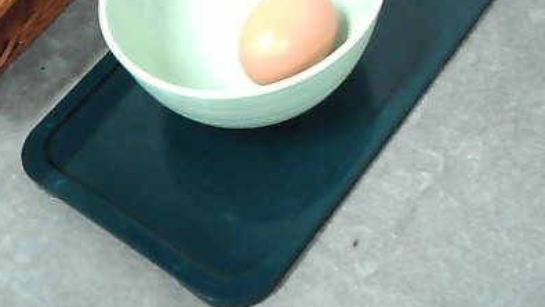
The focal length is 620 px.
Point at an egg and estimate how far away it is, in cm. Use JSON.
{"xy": [289, 32], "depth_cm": 29.2}
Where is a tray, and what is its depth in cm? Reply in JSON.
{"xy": [222, 205], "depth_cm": 30.9}
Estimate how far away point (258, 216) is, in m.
0.303
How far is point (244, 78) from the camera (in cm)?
33.2
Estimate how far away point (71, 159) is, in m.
0.334
